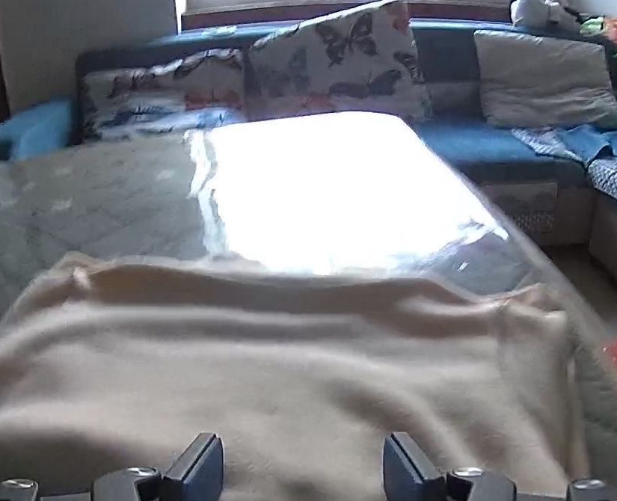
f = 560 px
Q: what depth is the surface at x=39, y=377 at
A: The depth is 21.7 cm.
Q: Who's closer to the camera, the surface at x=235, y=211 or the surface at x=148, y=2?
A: It looks like the surface at x=235, y=211 is nearer.
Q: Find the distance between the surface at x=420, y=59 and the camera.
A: That's 206.1 cm.
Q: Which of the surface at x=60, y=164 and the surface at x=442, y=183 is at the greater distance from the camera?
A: I think the surface at x=60, y=164.
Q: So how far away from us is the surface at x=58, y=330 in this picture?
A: Somewhere near 24.3 cm.
